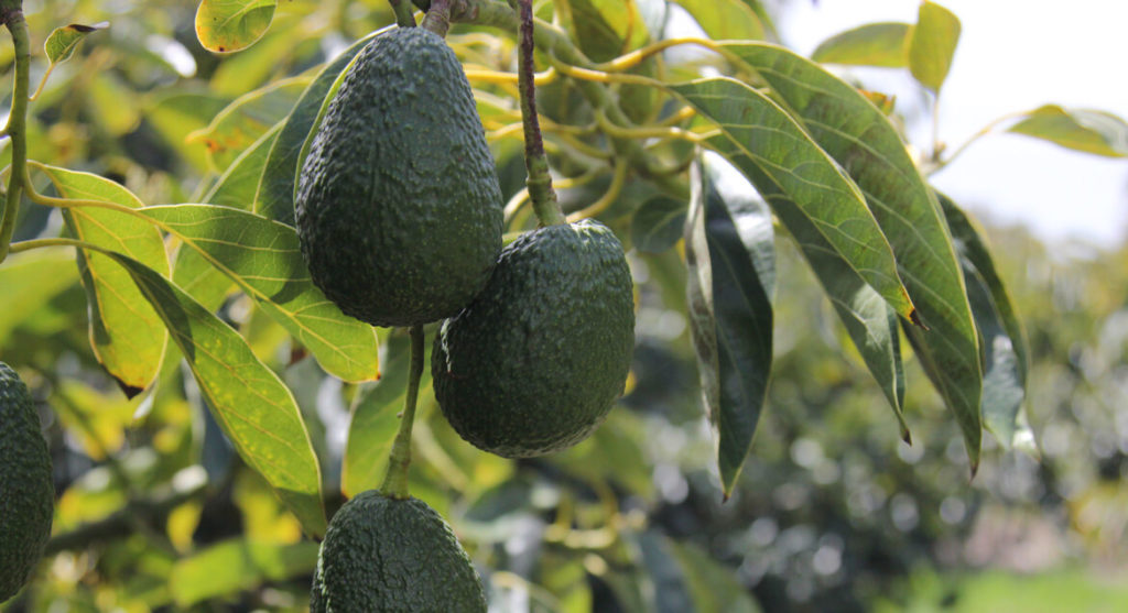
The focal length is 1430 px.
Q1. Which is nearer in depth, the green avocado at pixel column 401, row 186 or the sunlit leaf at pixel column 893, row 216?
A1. the green avocado

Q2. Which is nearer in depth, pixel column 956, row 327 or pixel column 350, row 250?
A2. pixel column 350, row 250

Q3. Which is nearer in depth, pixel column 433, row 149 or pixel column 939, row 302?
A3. pixel column 433, row 149

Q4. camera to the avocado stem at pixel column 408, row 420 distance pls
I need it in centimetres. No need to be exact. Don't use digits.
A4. fifty-one centimetres

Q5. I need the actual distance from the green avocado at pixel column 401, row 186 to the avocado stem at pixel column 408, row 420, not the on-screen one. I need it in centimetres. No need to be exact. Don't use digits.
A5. nine centimetres

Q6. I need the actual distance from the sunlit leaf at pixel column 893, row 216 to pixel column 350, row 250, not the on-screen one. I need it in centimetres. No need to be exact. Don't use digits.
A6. twenty-two centimetres

